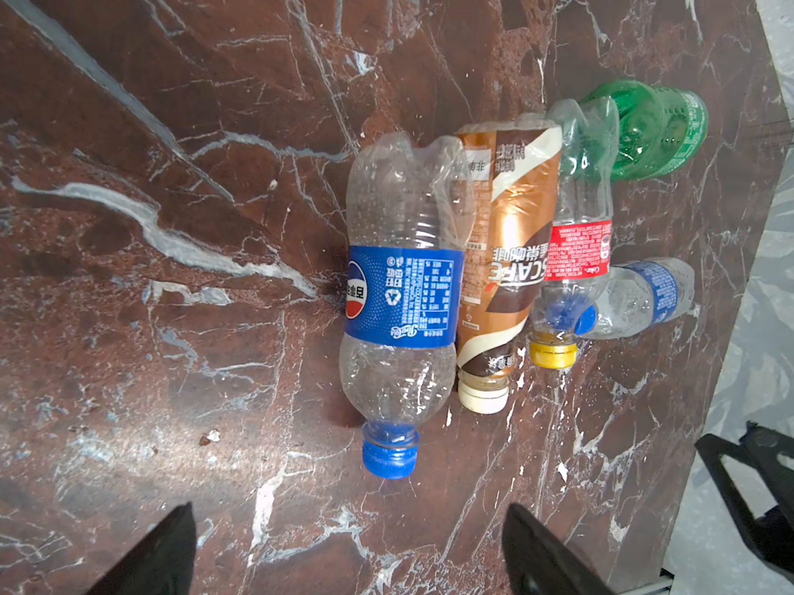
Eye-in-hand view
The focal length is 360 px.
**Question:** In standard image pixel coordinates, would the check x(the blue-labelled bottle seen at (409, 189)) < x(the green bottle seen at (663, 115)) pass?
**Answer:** Yes

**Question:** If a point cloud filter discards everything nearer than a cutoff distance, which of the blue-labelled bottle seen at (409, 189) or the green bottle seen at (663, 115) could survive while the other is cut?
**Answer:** The green bottle

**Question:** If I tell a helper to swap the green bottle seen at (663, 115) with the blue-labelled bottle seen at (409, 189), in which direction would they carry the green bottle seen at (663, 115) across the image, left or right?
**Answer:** Left

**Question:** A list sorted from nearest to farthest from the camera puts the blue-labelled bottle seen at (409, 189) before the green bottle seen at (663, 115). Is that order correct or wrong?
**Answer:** Correct

